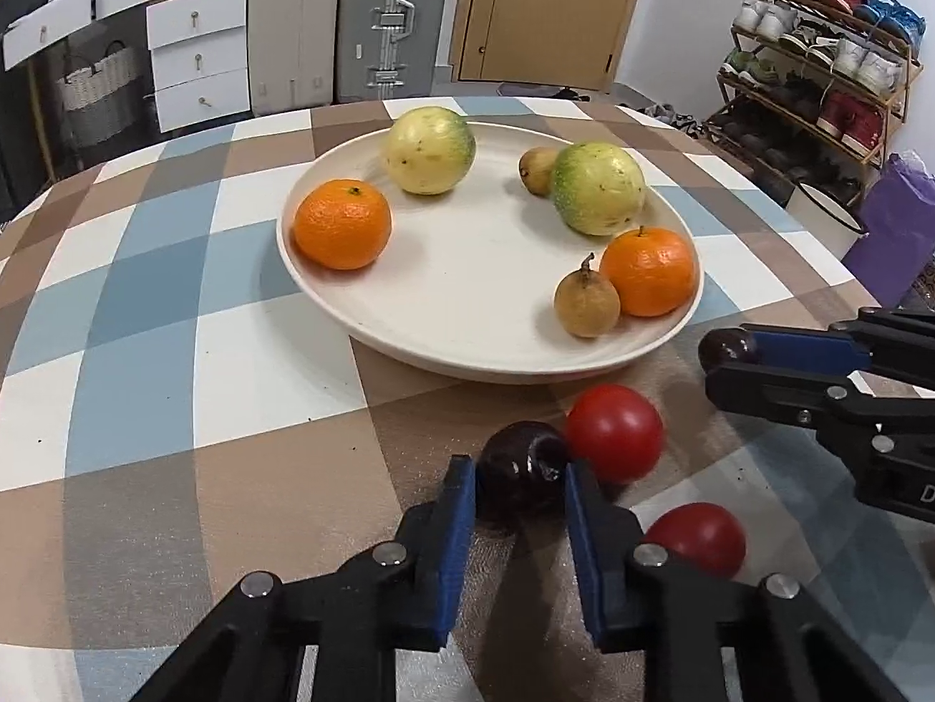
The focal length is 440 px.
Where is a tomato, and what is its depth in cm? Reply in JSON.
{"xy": [613, 428], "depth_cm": 12.4}
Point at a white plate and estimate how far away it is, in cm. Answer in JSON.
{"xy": [458, 293], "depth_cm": 18.2}
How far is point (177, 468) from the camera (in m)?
0.110
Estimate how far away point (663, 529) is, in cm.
11.3
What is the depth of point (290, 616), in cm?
6.1
